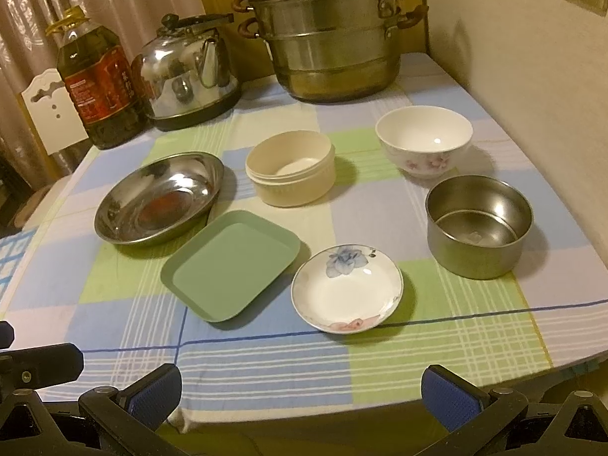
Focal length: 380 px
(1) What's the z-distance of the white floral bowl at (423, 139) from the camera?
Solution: 0.460m.
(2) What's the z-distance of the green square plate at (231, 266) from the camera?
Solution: 0.423m.
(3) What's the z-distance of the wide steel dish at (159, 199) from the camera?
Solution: 0.552m.
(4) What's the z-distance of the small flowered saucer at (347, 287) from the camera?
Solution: 0.365m.
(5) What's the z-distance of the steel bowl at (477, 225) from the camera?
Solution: 0.380m.
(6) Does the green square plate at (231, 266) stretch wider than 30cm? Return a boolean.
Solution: False
